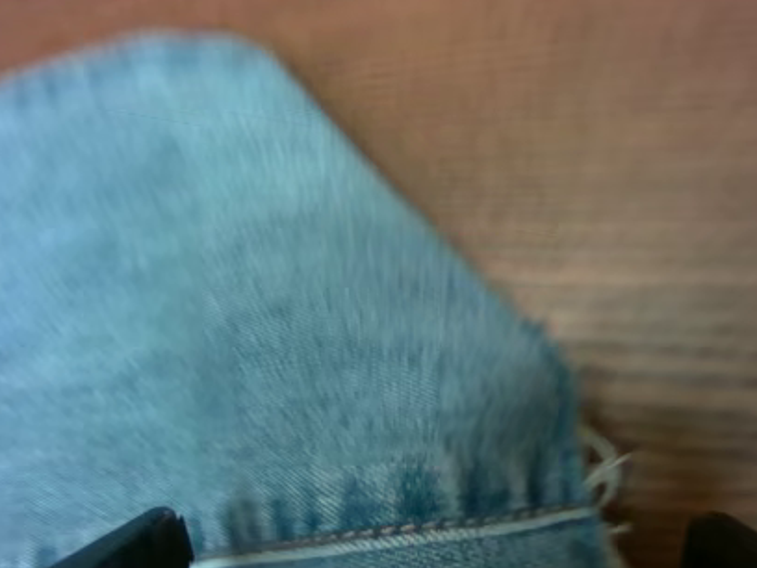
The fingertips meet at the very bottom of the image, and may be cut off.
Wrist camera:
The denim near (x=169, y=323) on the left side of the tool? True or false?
true
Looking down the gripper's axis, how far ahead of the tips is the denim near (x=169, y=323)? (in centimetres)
5.9
